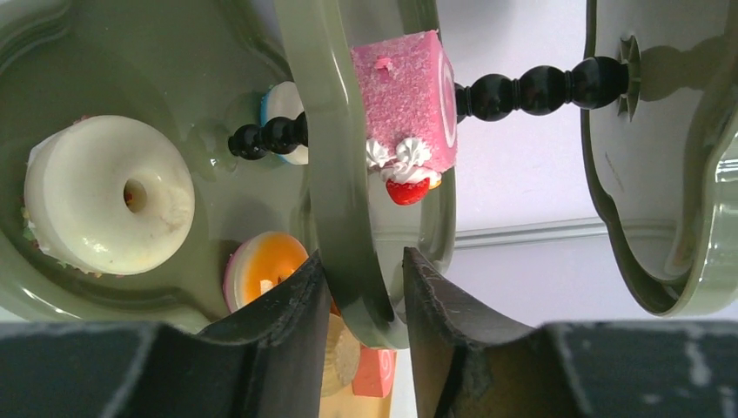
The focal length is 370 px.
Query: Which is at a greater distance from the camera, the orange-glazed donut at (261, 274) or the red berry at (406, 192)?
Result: The orange-glazed donut is the farther one.
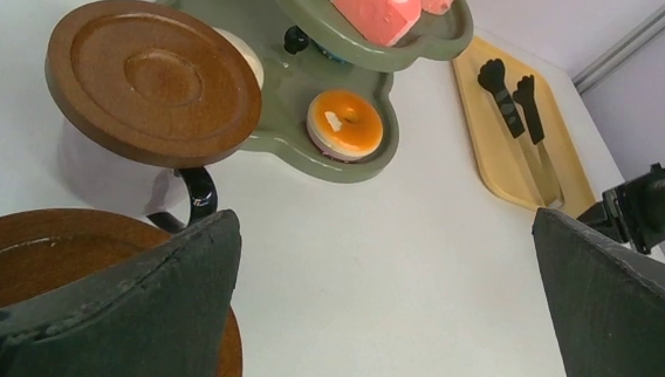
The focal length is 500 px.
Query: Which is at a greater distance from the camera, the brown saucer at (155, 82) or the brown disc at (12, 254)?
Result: The brown saucer is the farther one.
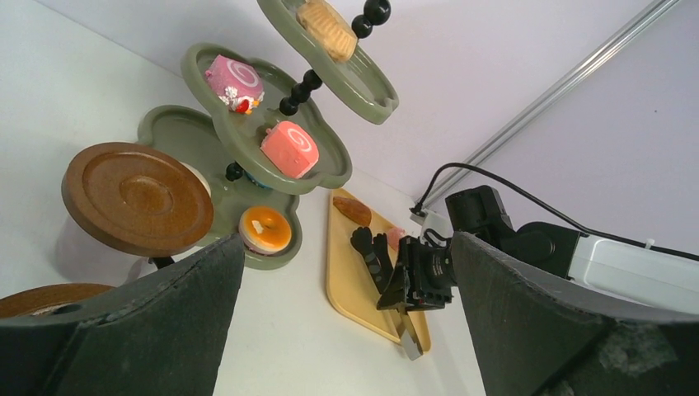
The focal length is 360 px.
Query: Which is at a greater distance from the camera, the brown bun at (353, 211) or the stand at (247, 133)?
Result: The brown bun is the farther one.
